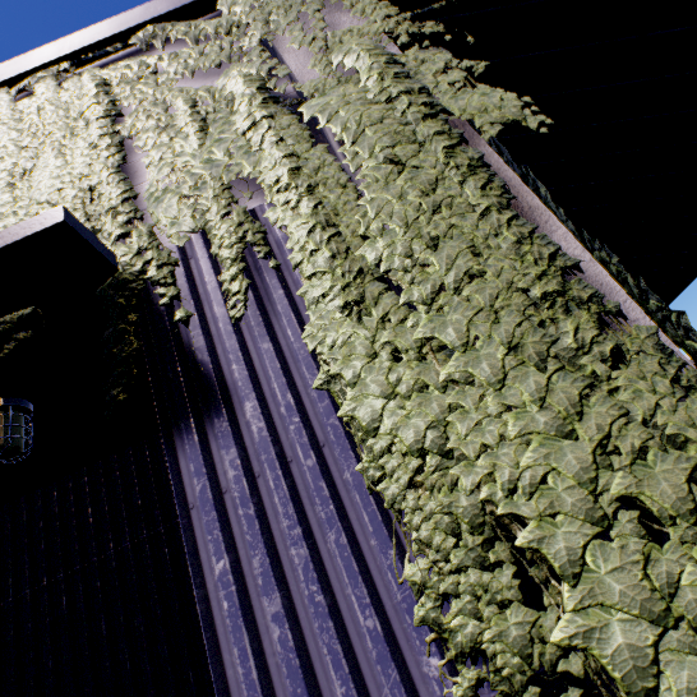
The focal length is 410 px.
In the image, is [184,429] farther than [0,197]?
No

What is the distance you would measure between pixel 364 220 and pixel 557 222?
926 mm

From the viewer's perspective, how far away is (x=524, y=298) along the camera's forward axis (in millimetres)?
1698

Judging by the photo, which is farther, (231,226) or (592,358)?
(231,226)

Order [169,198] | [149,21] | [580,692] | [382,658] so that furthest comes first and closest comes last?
[149,21] > [169,198] > [382,658] > [580,692]

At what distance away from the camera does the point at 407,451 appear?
63.5 inches

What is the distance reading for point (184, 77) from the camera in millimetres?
3419

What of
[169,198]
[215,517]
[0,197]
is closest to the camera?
[215,517]

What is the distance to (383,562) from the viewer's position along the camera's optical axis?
1620 millimetres

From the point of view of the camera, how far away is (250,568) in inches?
66.7

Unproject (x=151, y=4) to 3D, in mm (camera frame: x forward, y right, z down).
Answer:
(3731, -1747, -3050)

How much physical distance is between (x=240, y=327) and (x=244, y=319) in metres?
0.05

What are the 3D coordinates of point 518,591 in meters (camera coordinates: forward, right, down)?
(1.38, 0.59, 0.84)

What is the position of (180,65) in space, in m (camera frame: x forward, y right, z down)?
(3.41, -1.37, -2.30)

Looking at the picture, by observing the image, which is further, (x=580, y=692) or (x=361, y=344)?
(x=361, y=344)

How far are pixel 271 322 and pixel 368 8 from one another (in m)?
2.46

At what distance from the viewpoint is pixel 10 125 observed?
11.1ft

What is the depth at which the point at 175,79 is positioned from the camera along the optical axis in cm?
340

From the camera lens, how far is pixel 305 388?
2.01 metres

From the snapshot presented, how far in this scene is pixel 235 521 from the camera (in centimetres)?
179

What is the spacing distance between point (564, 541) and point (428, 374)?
2.53 ft

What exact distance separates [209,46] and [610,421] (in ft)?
13.0

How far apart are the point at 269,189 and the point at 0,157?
2328 millimetres
